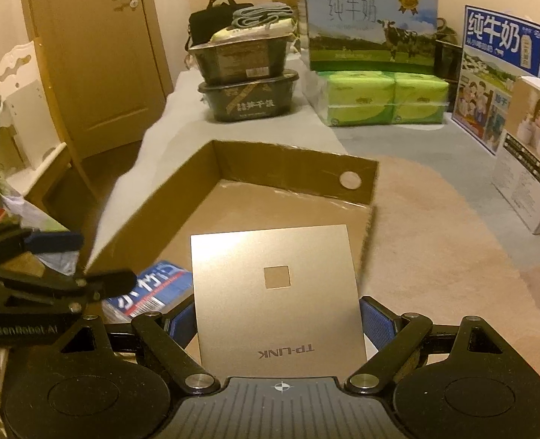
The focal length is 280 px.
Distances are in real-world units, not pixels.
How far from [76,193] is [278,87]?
44.31 inches

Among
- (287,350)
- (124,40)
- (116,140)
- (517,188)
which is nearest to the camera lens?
(287,350)

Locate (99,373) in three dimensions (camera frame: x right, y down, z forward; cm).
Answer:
(-4.2, 3.6, 5.1)

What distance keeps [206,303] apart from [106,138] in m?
2.040

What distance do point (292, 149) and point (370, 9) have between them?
1.162 ft

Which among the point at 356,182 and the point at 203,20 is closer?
the point at 356,182

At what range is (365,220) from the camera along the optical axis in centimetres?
30.8

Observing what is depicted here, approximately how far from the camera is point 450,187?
34.4 cm

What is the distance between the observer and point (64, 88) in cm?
138.3

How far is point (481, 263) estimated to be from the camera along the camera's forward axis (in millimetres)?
245

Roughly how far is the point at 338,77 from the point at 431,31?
0.811ft

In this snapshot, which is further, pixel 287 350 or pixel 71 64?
pixel 71 64

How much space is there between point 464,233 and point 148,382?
348 millimetres

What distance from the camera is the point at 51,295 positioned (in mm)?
106

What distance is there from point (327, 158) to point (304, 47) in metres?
0.325

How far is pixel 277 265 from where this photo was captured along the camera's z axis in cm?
12.7

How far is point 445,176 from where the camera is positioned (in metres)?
0.363

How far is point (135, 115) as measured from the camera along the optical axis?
1.628m

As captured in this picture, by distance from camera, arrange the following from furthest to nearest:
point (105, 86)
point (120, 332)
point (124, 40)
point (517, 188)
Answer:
point (105, 86) → point (124, 40) → point (517, 188) → point (120, 332)

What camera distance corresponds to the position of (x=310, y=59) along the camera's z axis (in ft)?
1.538

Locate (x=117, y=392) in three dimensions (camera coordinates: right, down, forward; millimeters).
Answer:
(-34, 37, 46)

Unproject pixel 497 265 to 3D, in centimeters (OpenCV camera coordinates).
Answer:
(25.7, 4.9, 23.9)

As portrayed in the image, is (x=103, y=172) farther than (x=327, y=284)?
Yes
